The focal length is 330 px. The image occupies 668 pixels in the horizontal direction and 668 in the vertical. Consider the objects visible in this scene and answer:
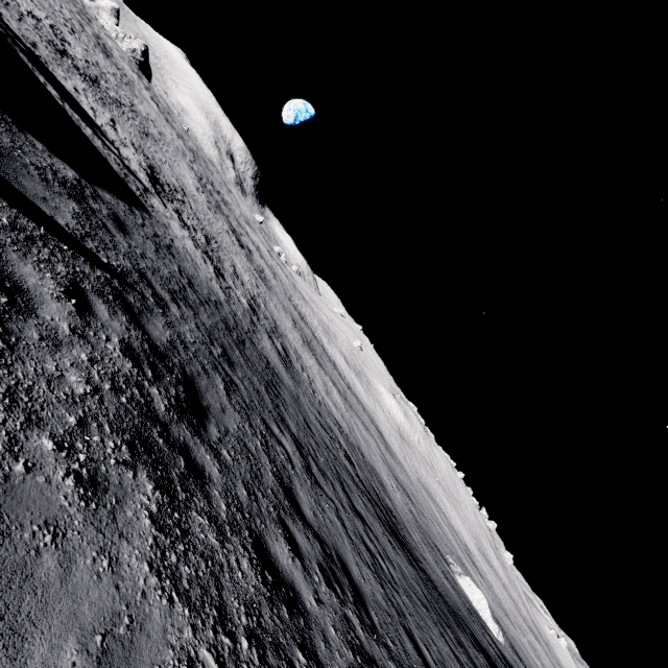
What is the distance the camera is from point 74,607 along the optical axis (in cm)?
169

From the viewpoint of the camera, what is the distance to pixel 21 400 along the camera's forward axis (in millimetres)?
2240

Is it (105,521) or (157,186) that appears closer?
(105,521)

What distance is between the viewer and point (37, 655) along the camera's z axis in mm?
1438

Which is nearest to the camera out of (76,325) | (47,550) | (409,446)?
(47,550)

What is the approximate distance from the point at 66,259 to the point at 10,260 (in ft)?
3.82

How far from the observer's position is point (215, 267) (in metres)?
20.8

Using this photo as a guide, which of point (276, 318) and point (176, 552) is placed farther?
point (276, 318)

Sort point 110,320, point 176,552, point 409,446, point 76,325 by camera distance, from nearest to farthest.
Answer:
1. point 176,552
2. point 76,325
3. point 110,320
4. point 409,446

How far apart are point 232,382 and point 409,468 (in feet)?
190

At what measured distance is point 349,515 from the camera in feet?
29.8

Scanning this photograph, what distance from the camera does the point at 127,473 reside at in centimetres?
267

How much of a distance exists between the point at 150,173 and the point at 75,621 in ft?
82.2

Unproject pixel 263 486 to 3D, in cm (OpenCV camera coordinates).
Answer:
(-106, 230, 503)

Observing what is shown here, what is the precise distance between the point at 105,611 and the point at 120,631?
0.45 feet

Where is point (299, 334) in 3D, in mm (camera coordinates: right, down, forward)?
(-4030, 60, 38500)

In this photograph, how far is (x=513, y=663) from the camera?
23859 millimetres

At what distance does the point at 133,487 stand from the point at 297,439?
24.5 feet

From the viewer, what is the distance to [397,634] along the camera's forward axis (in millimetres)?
5949

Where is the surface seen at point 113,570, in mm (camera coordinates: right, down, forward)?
(-1326, 1420, 2006)

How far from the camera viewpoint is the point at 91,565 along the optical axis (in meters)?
1.91

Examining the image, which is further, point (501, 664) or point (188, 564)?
point (501, 664)

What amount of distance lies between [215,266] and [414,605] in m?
19.3
